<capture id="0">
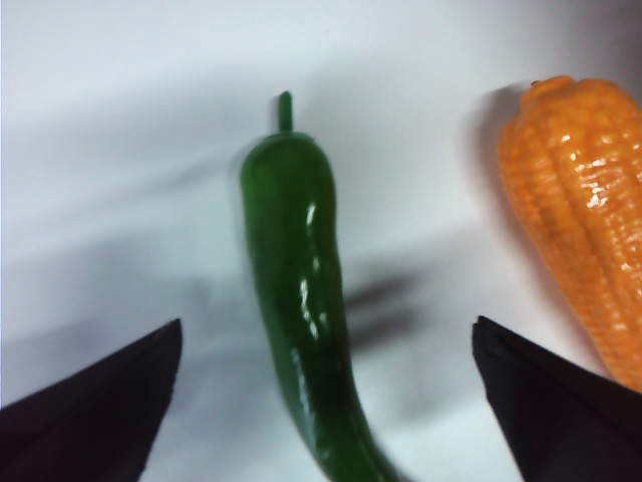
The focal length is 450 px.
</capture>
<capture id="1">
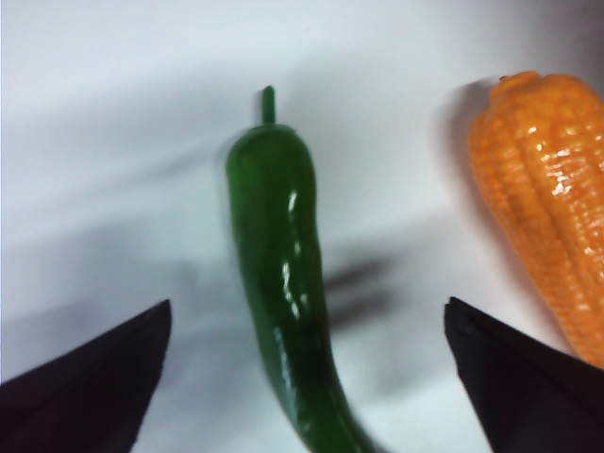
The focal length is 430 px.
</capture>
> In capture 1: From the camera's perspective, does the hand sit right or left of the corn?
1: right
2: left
2
